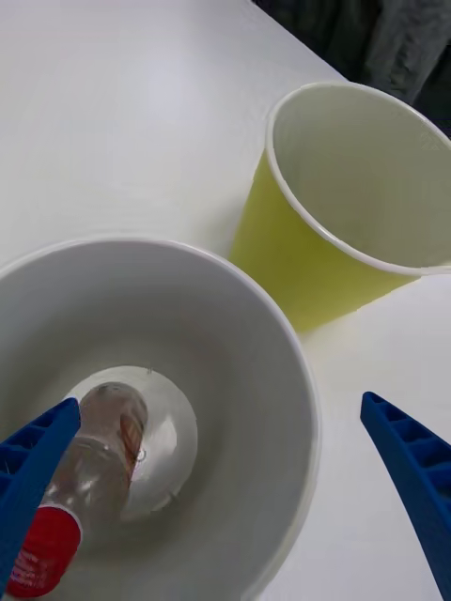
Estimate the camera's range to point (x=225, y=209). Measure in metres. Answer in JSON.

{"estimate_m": 0.552}

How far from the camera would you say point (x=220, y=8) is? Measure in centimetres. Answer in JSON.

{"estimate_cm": 78.9}

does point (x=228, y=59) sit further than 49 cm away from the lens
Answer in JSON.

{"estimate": true}

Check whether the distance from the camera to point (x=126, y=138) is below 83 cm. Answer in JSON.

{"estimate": true}

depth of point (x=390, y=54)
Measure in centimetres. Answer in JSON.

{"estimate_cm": 97.2}

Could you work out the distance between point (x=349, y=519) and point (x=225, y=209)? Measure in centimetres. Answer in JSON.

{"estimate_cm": 43.0}

